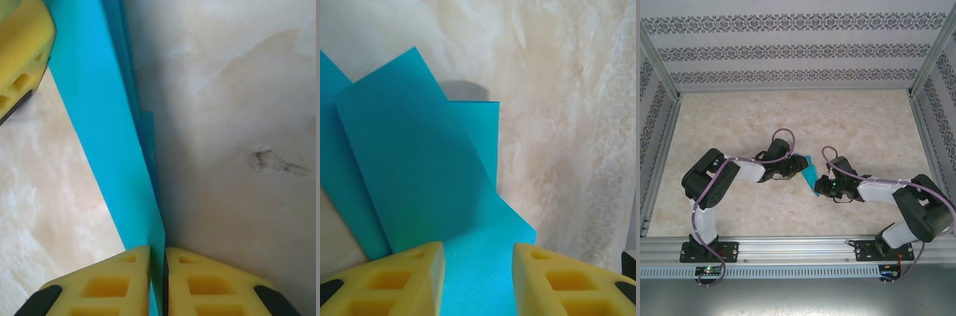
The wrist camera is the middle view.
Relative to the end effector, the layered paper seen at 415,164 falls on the left.
